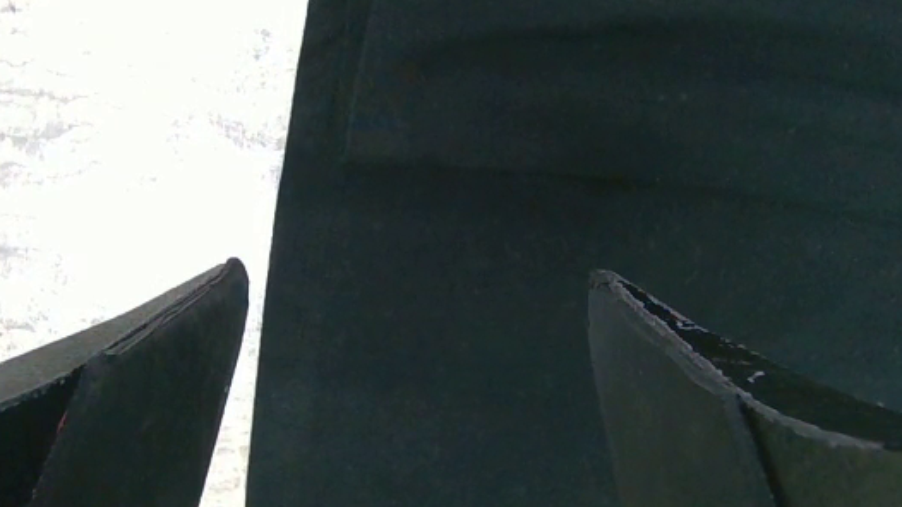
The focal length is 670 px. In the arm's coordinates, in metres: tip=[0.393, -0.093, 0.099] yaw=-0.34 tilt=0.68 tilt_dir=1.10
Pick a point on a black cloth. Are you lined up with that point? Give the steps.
Black cloth: pixel (659, 36)
Going straight down, the gripper lands at: (399, 205)
Error right in the image: about 0.084 m
Error up in the image: about 0.057 m
Image right, in the arm's axes = (cos(yaw), sin(yaw)) = (cos(-0.34), sin(-0.34)) = (0.943, -0.333)
Image up, in the arm's axes = (-sin(yaw), cos(yaw)) = (0.333, 0.943)
Move = error right * image right + error up * image up = 0.084 * (0.943, -0.333) + 0.057 * (0.333, 0.943) = (0.098, 0.026) m
New position = tip + move = (0.393, -0.093) + (0.098, 0.026) = (0.491, -0.067) m
Length of the move = sqrt(0.098^2 + 0.026^2) = 0.101 m
Lined up (within 0.02 m)? 0.101 >= 0.02, so no
